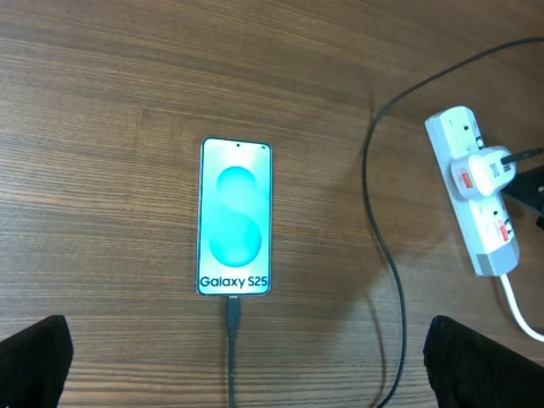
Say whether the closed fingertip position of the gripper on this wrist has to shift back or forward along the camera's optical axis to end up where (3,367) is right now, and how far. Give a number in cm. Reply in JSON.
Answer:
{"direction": "back", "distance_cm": 2.8}

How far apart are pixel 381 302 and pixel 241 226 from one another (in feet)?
0.592

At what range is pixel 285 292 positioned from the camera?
0.363 meters

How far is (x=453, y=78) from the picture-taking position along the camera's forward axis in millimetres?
489

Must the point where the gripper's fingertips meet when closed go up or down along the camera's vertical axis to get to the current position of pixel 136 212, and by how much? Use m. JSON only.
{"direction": "up", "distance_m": 0.027}

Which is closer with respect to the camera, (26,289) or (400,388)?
(26,289)

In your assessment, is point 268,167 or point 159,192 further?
point 268,167

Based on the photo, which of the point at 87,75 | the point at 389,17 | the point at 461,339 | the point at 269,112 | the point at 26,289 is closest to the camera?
the point at 461,339

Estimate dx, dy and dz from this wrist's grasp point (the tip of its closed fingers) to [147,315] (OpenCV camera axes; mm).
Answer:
(-102, 63, 217)

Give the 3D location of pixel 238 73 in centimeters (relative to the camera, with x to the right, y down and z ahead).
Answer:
(-3.5, -13.3, 37.2)

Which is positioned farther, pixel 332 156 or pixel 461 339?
pixel 332 156

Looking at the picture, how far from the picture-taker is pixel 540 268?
50.9 cm

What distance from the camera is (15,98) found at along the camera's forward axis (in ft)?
0.956

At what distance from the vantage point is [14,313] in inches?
10.77

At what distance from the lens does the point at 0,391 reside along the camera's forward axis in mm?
66

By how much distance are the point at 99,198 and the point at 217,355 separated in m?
0.174

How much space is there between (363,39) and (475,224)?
256mm

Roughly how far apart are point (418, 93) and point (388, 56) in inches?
2.35

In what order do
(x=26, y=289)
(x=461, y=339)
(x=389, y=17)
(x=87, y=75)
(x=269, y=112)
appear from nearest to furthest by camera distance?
(x=461, y=339) → (x=26, y=289) → (x=87, y=75) → (x=269, y=112) → (x=389, y=17)

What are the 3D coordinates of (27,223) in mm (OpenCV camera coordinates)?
(-197, 16, 284)

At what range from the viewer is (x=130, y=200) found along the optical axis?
1.041 ft

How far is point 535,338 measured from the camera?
474mm

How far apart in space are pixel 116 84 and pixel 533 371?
1.137 ft

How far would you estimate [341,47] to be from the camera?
42.6 centimetres

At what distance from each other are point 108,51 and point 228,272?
0.229m

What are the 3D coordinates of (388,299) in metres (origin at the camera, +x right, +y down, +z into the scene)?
(0.126, 0.105, 0.409)

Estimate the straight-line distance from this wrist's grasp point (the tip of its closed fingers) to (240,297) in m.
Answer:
0.257
